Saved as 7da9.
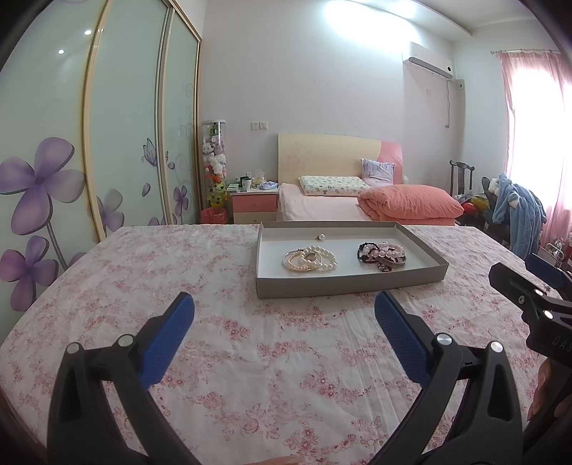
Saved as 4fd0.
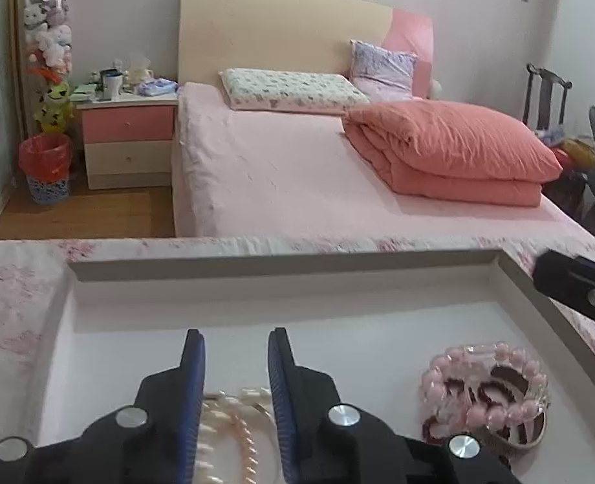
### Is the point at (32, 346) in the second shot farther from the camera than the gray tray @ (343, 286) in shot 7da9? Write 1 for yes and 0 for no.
0

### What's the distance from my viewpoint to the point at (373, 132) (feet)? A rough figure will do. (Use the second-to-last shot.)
approx. 7 ft

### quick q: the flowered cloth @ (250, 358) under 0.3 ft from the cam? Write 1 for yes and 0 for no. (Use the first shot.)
0

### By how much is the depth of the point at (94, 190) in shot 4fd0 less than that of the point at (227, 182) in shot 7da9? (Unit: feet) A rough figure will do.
2 ft

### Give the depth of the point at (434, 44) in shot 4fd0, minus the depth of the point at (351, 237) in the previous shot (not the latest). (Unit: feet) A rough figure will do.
6 ft

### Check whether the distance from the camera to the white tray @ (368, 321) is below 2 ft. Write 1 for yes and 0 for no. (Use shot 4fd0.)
1

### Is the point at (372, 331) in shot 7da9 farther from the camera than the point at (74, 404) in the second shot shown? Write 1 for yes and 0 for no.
1

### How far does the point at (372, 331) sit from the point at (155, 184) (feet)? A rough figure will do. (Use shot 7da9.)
approx. 5 ft

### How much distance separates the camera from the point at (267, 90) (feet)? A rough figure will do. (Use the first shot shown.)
approx. 6 ft

